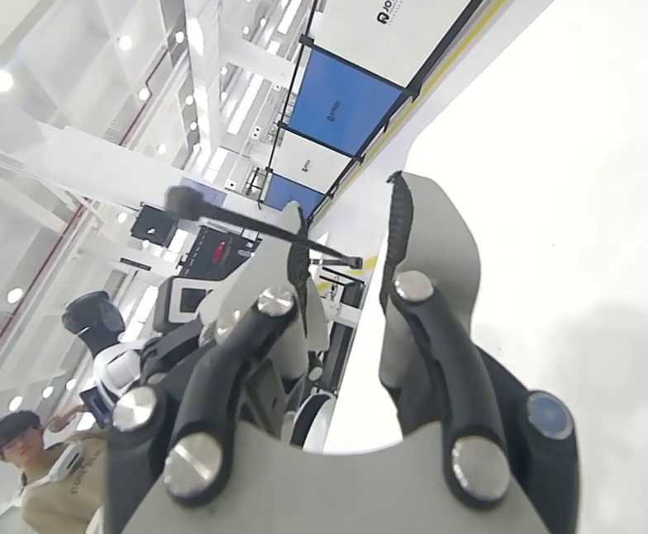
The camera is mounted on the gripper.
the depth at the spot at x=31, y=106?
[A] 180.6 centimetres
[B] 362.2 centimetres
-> B
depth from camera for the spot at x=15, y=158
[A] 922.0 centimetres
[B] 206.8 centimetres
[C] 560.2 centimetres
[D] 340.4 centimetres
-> D
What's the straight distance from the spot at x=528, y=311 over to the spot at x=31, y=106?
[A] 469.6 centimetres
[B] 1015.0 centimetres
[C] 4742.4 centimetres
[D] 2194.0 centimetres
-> A
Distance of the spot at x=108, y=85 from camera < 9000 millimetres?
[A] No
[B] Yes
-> B
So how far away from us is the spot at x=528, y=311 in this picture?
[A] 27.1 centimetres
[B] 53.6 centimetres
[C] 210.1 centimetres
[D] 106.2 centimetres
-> A
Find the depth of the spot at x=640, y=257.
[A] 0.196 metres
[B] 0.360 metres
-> A
